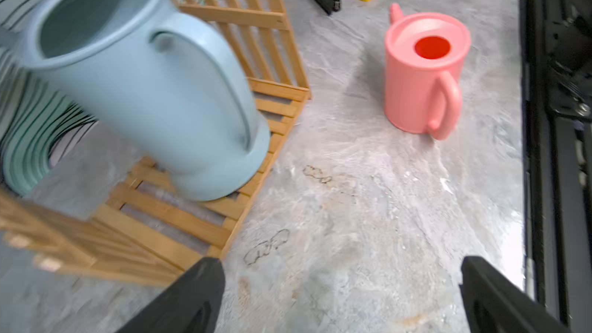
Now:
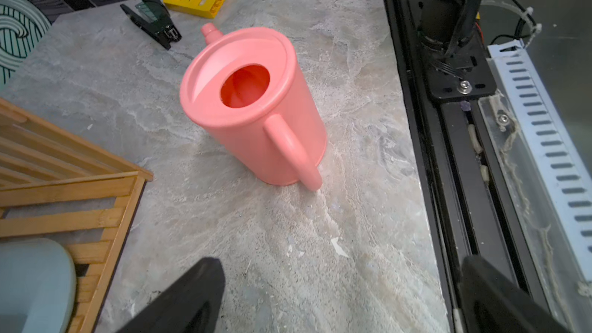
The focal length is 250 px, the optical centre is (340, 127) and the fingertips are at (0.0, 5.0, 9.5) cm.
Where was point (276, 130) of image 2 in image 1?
[448, 82]
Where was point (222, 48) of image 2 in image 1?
[420, 20]
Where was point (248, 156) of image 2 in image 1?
[403, 100]
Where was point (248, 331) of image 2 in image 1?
[370, 210]
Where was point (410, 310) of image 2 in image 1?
[495, 242]
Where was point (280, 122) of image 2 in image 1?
[451, 78]
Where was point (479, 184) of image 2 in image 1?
[575, 183]
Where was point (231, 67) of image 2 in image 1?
[424, 34]
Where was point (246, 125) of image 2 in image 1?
[427, 71]
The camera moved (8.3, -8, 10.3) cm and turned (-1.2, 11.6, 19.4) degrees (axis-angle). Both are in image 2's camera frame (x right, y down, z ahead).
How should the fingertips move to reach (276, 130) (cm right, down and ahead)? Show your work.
Match in image 1: (448, 82)
Lens distortion: small
Without the rotation = (448, 82) rotated by (1.2, -11.6, -19.4) degrees = (373, 56)
Parallax in x = 373 − 276 = 97 px
Pixels from centre = 373 − 340 = 33 px
Depth = (focal length × move right − pixels from centre × move ahead) ÷ parallax = (250 × 8.3 − 33 × 10.3) ÷ 97 = (2075 − 339.9) ÷ 97 = 1735.1 ÷ 97 = 17.9 cm
Right of the camera = (x − centre x) × depth ÷ focal length = (276 − 340) × 17.9 ÷ 250 = -4.6 cm
Down from the camera = (y − centre y) × depth ÷ focal length = (130 − 127) × 17.9 ÷ 250 = 0.2 cm
Offset = (right, down, depth) − fingertips = (-4.6, 0.2, 17.9) − (0.0, 5.0, 9.5) = (-4.6, -4.8, 8.4) cm
Between the fingers? no
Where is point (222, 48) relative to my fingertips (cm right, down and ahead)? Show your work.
Match in image 1: (420, 20)
Lens distortion: small
Without the rotation = (420, 20) rotated by (1.2, -11.6, -19.4) degrees = (329, 5)
Parallax in x = 329 − 222 = 107 px
Pixels from centre = 329 − 340 = -11 px
Depth = (focal length × move right − pixels from centre × move ahead) ÷ parallax = (250 × 8.3 − (-11) × 10.3) ÷ 107 = (2075 − (-113.3)) ÷ 107 = 2188.3 ÷ 107 = 20.5 cm
Right of the camera ≈ -9.7 cm
Down from the camera ≈ -6.1 cm
Offset = (right, down, depth) − fingertips = (-9.7, -6.1, 20.5) − (0.0, 5.0, 9.5) = (-9.7, -11.1, 11.0) cm
Between the fingers? no
